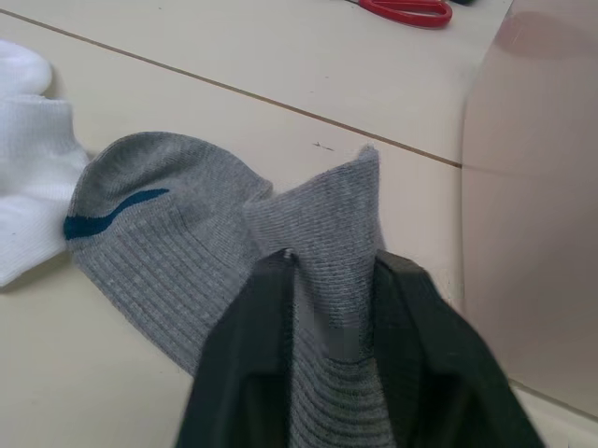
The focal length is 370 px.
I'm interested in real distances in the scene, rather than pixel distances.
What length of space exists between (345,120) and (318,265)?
0.462 ft

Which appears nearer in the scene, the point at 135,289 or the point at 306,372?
the point at 306,372

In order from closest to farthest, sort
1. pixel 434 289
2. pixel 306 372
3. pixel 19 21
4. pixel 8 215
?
pixel 434 289 < pixel 306 372 < pixel 8 215 < pixel 19 21

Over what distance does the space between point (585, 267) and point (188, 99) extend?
185mm

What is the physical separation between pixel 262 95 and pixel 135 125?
0.237 ft

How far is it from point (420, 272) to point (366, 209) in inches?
0.72

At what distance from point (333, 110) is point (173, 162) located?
104 mm

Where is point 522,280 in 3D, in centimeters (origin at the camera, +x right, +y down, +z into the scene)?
(6.0, 1.6, 9.7)

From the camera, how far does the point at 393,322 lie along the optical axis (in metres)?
0.07

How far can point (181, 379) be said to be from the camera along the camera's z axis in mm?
110

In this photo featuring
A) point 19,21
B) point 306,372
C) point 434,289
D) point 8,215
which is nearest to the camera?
point 434,289

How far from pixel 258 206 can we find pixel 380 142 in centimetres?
11.5

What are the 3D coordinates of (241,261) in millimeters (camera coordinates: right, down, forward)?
(-20, 14, 128)

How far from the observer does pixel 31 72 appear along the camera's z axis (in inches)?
6.85

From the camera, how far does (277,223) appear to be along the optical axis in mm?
100

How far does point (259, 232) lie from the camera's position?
4.50 inches

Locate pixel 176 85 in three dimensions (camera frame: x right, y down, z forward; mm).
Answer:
(-68, -76, 201)

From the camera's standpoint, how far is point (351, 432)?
9.0 centimetres

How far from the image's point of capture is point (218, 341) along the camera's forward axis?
0.06 m

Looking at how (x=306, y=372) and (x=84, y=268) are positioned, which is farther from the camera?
(x=84, y=268)

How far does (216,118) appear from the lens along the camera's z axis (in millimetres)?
189

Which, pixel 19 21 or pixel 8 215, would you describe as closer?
pixel 8 215

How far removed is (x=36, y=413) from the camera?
9.9 centimetres
